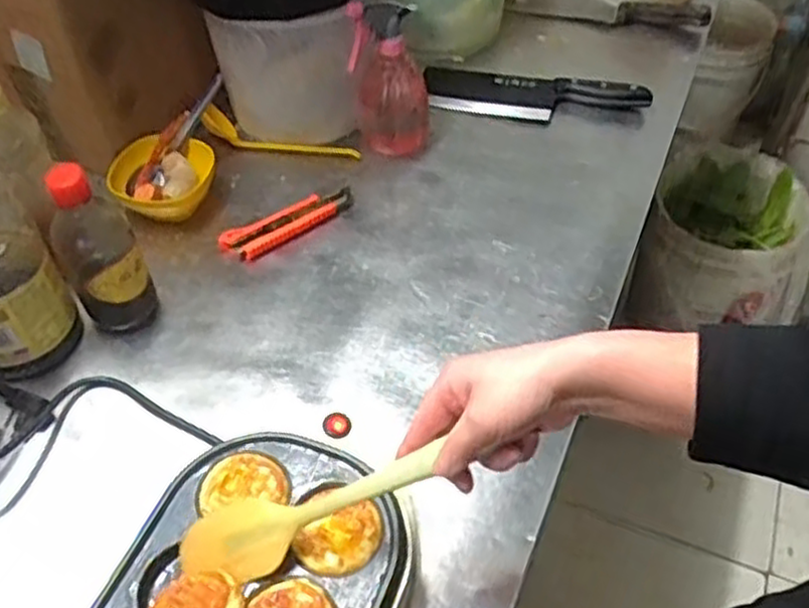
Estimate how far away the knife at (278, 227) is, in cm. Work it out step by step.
Opposite edges: (222, 250), (353, 196)
True span across the line of sight ≈ 15.6 cm
Span in the image = √((353 - 222)² + (250 - 196)²) = 142 px
Focal length ≈ 760 px
Depth = focal length · true span / span in the image = 760 · 15.6 / 142 = 83.5 cm
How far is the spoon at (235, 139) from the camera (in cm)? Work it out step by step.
Opposite edges: (205, 111), (359, 159)
True span across the line of sight ≈ 19.6 cm
Span in the image = √((359 - 205)² + (159 - 111)²) = 161 px
Depth = focal length · true span / span in the image = 760 · 19.6 / 161 = 92.5 cm
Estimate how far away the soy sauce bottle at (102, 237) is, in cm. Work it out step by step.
Opposite edges: (59, 161), (132, 332)
True span across the line of sight ≈ 17.1 cm
Span in the image = √((132 - 59)² + (332 - 161)²) = 186 px
Depth = focal length · true span / span in the image = 760 · 17.1 / 186 = 69.9 cm
